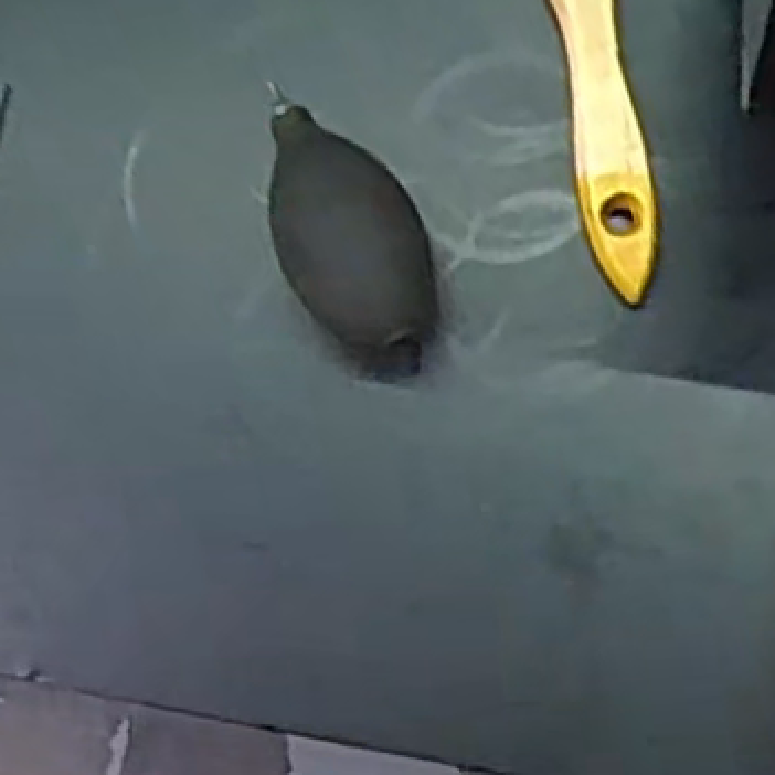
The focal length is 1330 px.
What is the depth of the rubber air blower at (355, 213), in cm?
39.1
